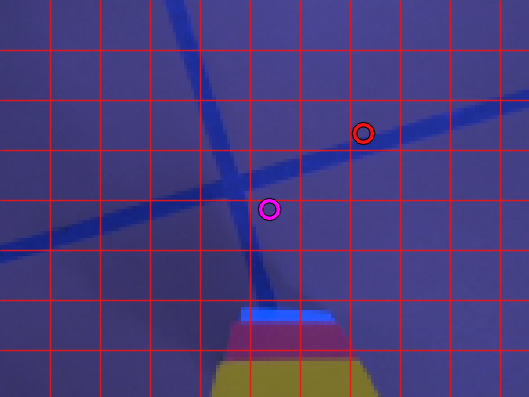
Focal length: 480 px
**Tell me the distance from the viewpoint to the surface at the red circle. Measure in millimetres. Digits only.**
267

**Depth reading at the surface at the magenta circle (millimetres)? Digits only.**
267

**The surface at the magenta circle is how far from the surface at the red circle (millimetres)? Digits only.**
67

